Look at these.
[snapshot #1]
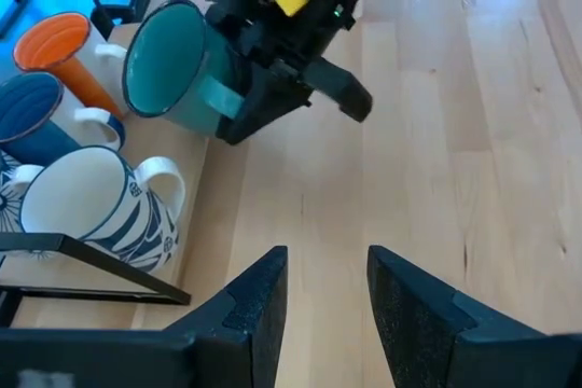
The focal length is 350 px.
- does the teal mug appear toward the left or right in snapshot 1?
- Left.
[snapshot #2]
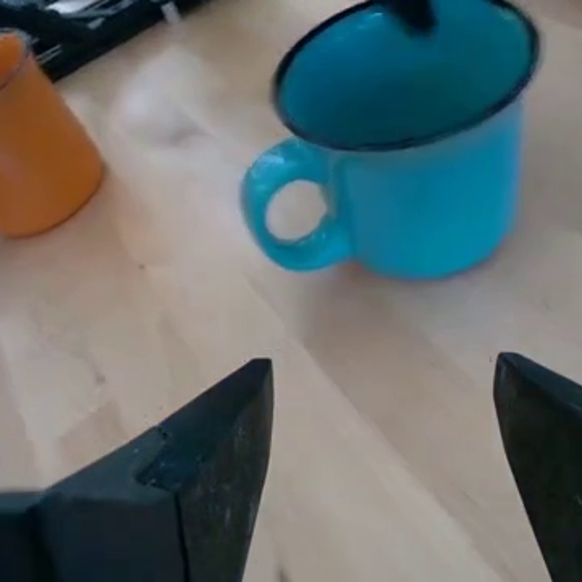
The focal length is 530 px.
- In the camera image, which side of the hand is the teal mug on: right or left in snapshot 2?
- Right.
